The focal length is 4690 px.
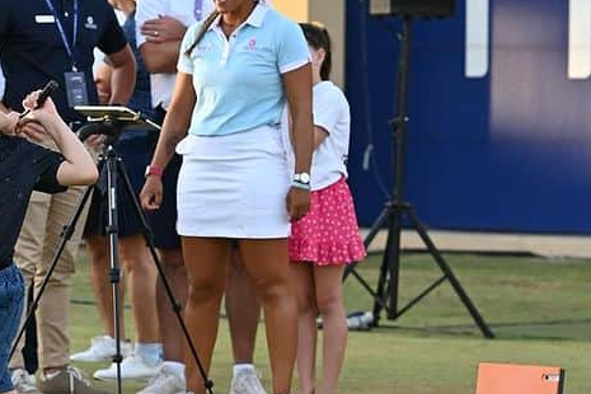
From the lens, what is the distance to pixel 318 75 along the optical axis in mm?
19435

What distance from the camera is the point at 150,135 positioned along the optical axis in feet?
69.3

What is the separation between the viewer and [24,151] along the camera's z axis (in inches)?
504

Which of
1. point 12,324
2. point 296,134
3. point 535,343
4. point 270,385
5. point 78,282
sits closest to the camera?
point 12,324

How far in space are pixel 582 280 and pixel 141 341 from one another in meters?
11.3

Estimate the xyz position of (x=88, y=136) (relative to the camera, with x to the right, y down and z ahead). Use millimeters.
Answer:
(-752, -219, 17027)

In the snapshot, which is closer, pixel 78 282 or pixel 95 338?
pixel 95 338

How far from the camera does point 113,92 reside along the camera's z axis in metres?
19.8

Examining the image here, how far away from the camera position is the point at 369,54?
36916mm

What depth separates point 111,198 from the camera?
17.8m

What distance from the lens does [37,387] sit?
66.2 ft

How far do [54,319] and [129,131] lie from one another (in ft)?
3.34

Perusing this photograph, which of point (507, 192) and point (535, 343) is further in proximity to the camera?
point (507, 192)

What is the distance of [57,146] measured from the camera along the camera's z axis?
1285 centimetres

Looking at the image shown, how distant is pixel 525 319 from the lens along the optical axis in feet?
91.0

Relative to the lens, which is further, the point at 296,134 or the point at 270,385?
the point at 270,385

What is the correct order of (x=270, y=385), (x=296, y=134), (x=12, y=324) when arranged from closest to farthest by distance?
(x=12, y=324), (x=296, y=134), (x=270, y=385)

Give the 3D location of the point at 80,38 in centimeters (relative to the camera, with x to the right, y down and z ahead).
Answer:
(-88, -65, 1919)

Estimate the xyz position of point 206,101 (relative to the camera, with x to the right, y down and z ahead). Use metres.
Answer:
(-0.34, -0.37, 17.92)

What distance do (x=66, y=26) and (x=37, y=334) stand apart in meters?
1.99

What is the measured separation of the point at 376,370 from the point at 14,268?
9639 mm

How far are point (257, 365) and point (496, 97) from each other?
13.7 meters

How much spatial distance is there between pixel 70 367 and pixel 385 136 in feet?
55.0
